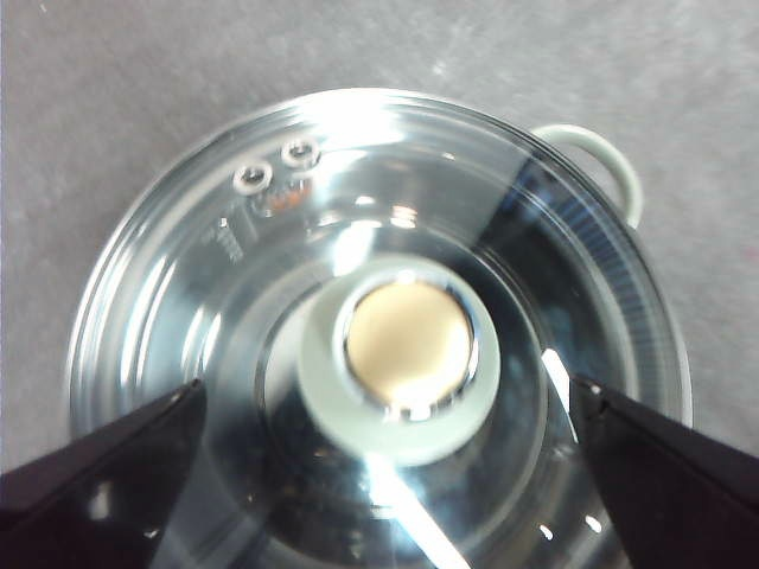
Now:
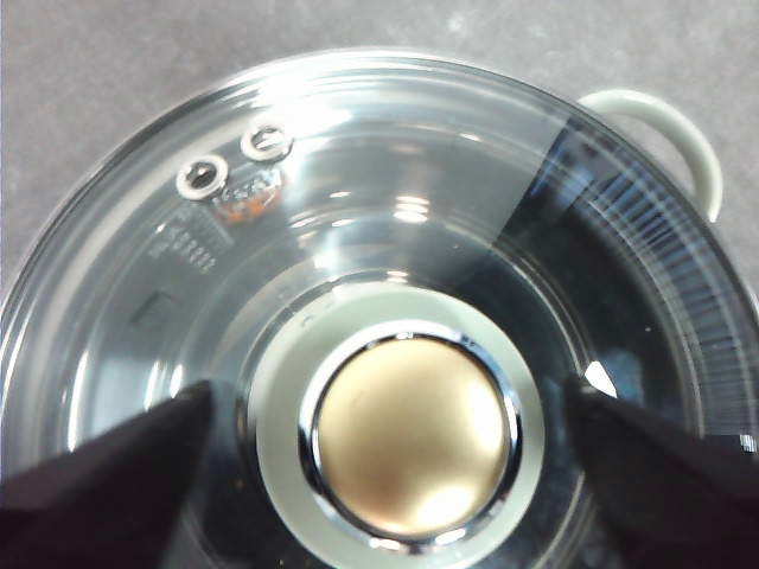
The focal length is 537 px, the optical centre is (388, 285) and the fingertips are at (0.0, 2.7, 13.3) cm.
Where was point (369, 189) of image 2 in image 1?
[372, 197]
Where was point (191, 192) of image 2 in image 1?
[244, 188]
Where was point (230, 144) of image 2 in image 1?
[273, 154]
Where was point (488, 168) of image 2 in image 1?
[466, 184]
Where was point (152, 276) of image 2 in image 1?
[201, 258]
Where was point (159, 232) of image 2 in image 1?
[216, 222]
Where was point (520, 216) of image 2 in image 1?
[493, 226]
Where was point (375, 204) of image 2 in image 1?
[375, 211]
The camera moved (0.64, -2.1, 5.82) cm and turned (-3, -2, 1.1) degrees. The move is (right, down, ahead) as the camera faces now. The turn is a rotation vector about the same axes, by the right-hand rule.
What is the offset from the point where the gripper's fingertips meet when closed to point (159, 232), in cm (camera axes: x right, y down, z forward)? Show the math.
Match in image 1: (216, 222)
Lens distortion: small
With the camera's turn undone = (216, 222) rotated by (3, 2, -1.1) degrees = (234, 197)
Disparity in x = 234 - 159 = 75 px
Pixels from centre = 234 - 388 = -154 px
Depth = (focal length × move right - pixels from centre × move ahead) / disparity = (537 × 0.64 - (-154) × 5.82) / 75 = (343.68 - (-896.28)) / 75 = 1239.96 / 75 = 16.5 cm
Right of the camera = (x - centre x) × depth / focal length = (159 - 388) × 16.5 / 537 = -7.0 cm
Down from the camera = (y - centre y) × depth / focal length = (232 - 285) × 16.5 / 537 = -1.6 cm
From the fingertips = (right, down, depth) - fingertips = (-7.0, -1.6, 16.5) - (0.0, 2.7, 13.3) = (-7.0, -4.3, 3.2) cm
Between the fingers? no
